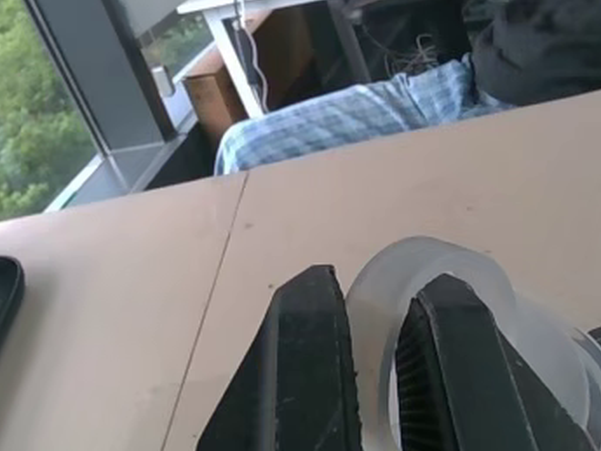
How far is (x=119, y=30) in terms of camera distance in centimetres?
152.8

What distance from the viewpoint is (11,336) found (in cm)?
49.0

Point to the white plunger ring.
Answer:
(371,293)

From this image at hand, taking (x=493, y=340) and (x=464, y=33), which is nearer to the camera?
(x=493, y=340)

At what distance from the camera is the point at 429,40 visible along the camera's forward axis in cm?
114.7

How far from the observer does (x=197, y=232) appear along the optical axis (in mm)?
537

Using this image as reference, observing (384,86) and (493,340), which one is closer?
(493,340)

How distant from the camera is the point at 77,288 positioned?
519mm

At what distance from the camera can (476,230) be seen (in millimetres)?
434

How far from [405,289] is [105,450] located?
0.32 metres

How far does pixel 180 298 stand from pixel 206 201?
5.09 inches

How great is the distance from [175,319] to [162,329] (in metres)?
0.01

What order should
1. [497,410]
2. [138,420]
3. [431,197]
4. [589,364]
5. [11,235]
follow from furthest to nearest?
1. [11,235]
2. [431,197]
3. [138,420]
4. [589,364]
5. [497,410]

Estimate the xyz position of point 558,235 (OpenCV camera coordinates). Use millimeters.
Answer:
(152, 6, 405)

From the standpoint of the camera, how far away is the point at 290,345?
75mm

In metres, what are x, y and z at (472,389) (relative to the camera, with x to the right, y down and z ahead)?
(0.017, 0.016, 0.068)

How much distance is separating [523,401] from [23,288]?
52.0 cm

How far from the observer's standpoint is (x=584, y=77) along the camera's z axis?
2.911ft
